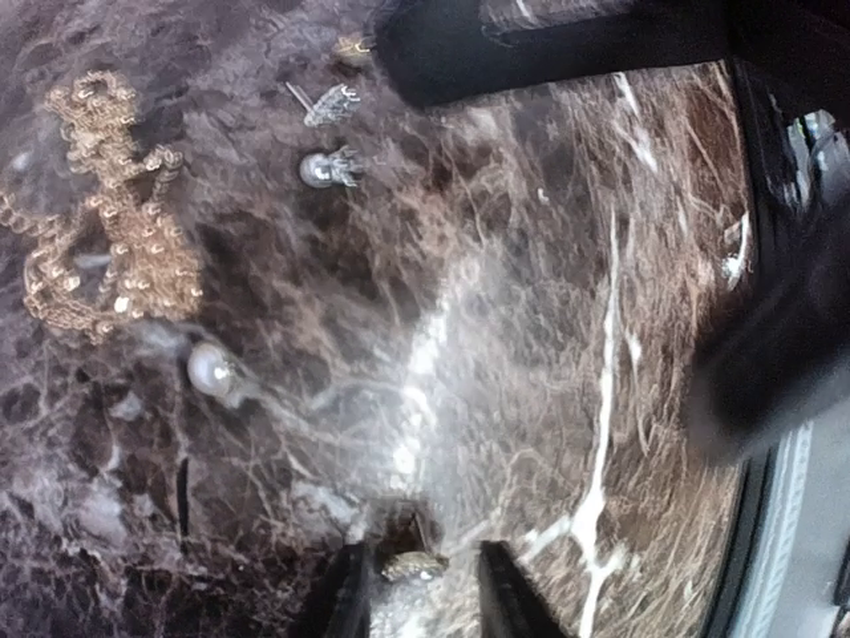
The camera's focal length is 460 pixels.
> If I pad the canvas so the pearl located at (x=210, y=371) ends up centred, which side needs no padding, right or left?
right
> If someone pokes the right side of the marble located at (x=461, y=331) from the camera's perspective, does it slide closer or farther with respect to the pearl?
closer
